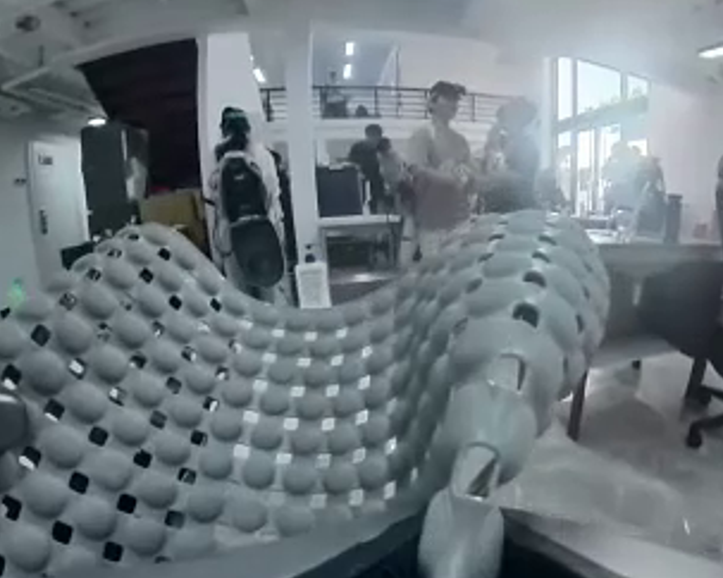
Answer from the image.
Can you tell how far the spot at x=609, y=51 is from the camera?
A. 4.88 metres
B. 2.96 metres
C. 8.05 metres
B
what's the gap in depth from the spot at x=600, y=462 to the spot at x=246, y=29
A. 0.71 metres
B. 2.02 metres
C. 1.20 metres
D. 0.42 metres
B
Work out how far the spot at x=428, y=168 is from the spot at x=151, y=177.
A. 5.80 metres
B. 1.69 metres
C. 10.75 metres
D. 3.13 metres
D
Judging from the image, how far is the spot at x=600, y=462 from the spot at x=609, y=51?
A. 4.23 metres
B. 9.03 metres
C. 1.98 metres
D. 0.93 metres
A
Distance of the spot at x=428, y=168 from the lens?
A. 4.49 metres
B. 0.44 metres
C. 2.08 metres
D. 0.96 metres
C
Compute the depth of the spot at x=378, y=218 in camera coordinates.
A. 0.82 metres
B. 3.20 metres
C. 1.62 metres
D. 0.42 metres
B
